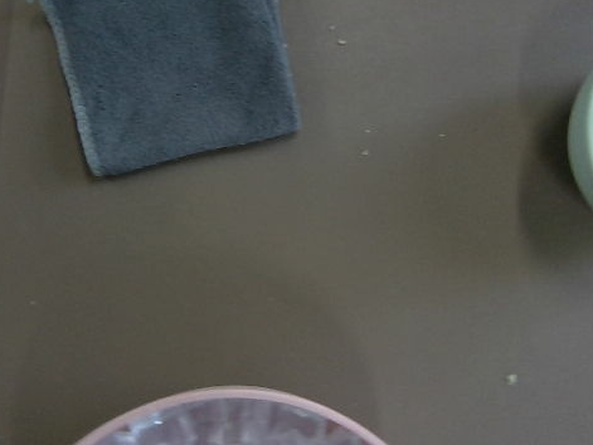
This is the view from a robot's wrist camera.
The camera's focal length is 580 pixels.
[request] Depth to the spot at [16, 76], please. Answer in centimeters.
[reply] 32.8 cm
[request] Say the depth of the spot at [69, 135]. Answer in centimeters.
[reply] 33.1 cm
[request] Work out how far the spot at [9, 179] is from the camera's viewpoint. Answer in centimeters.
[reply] 32.8 cm
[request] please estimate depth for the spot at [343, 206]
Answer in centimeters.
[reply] 34.4 cm
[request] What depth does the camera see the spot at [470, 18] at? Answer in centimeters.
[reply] 35.2 cm
